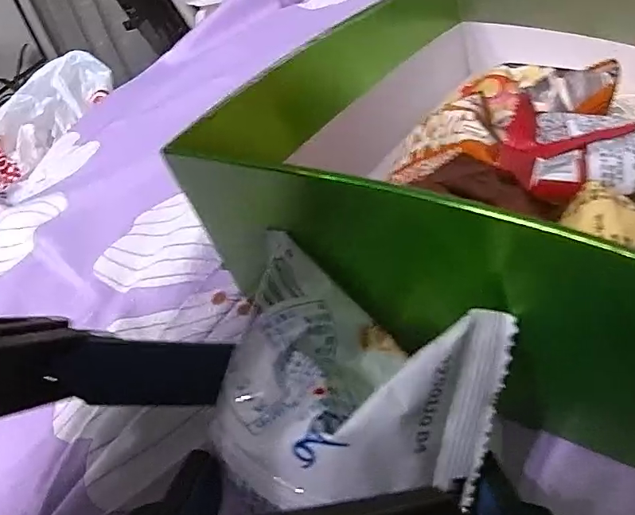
The surface at 621,489 sits 3.7 inches from the camera.
The estimated depth of the surface at 455,182 from the camera is 5.4 inches.
From the lens, the surface at 313,79 is about 6.9 inches away.
